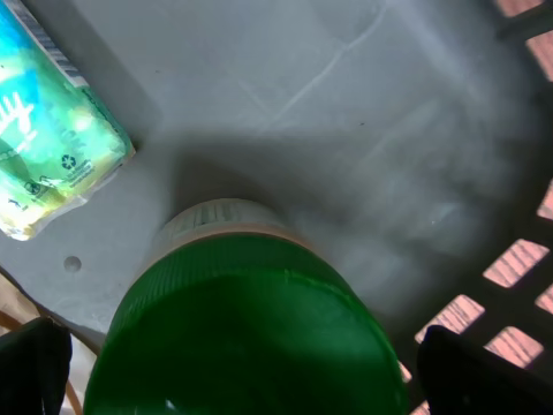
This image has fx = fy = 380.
side-to-side offset of the printed barcode from fingertips
I need it in cm. Use signs: + is left. -> 6.9
Camera frame question: should the TCP go up or down to point at the printed barcode? -> up
